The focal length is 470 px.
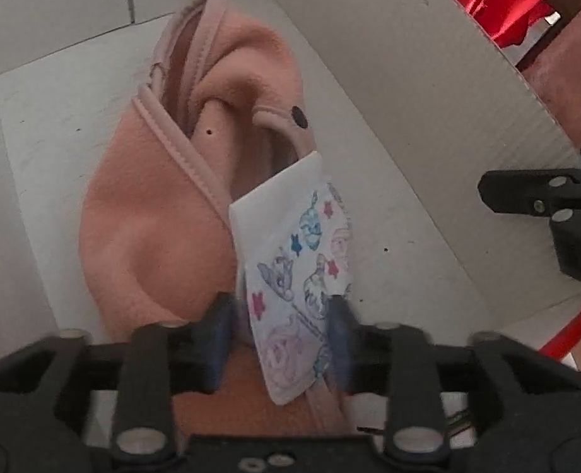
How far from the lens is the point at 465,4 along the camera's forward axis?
0.447 metres

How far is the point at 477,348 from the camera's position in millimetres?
91

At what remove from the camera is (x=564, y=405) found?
6.5 cm

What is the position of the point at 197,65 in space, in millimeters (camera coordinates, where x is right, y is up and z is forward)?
(-44, 79, 207)

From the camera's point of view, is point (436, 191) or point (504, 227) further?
point (436, 191)

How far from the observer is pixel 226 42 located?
8.17 inches

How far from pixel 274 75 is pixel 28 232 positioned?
0.144 metres

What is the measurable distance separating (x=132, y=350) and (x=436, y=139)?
0.574 feet

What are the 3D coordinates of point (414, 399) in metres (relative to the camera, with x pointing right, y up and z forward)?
(0.021, -0.028, 0.074)

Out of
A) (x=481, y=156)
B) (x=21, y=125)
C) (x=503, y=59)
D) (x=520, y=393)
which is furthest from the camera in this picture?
(x=21, y=125)

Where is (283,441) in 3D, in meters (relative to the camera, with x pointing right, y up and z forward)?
(-0.001, -0.030, 0.064)

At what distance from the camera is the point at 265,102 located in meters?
0.198

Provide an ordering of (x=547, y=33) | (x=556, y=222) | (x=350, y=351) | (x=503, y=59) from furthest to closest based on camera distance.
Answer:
(x=547, y=33) → (x=503, y=59) → (x=556, y=222) → (x=350, y=351)

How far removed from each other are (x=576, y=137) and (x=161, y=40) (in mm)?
440

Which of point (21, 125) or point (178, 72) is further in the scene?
point (21, 125)

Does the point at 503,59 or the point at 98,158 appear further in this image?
the point at 98,158

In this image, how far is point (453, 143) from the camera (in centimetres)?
20.4

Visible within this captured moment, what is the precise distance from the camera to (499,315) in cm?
22.3

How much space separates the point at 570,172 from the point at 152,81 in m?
0.177

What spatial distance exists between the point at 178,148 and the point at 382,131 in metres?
0.122

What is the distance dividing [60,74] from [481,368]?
0.265m

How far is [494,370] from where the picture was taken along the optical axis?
0.266 ft

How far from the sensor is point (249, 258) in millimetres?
144
